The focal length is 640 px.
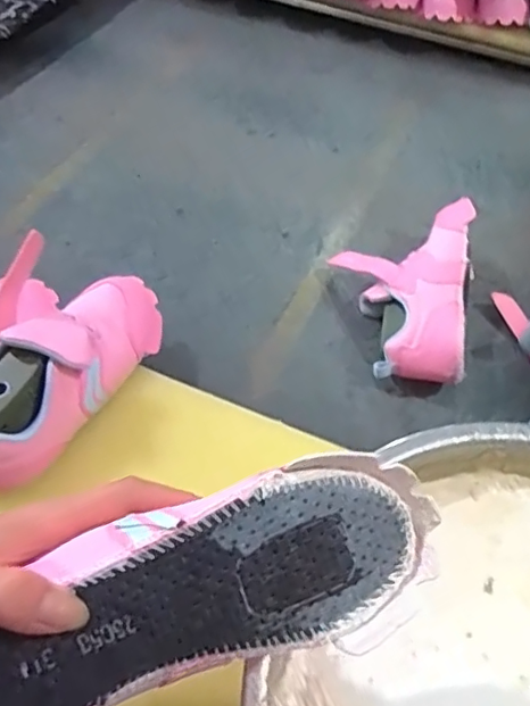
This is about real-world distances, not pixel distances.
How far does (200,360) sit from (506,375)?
0.310 meters

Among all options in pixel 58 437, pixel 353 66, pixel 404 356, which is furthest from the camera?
pixel 353 66

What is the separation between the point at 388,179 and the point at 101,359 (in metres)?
0.468

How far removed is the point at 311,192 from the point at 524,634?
1.821 ft

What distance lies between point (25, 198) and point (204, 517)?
2.035 feet

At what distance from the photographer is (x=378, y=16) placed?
1.005 metres

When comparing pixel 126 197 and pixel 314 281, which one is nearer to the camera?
pixel 314 281

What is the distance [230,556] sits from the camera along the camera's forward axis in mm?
271

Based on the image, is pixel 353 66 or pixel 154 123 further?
pixel 353 66

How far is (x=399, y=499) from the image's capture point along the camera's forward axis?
0.300 m

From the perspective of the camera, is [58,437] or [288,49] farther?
[288,49]

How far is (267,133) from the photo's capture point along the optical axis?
87.0cm

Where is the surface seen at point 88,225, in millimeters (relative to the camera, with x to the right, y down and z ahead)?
(-208, -150, 748)

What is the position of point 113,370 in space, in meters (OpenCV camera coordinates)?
(-0.128, 0.014, 0.537)

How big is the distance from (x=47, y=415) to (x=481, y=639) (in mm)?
330

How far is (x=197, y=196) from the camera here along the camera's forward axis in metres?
0.784

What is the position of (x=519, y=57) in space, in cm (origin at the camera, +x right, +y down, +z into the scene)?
(39.5, -46.0, 97.9)

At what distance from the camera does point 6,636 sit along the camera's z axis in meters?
0.259

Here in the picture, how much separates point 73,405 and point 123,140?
1.603 ft

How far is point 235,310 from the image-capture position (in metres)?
0.674

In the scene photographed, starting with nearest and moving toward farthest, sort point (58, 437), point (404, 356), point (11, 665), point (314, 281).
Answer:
point (11, 665) → point (58, 437) → point (404, 356) → point (314, 281)

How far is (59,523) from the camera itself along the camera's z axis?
11.84 inches

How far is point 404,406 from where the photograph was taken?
0.614 metres
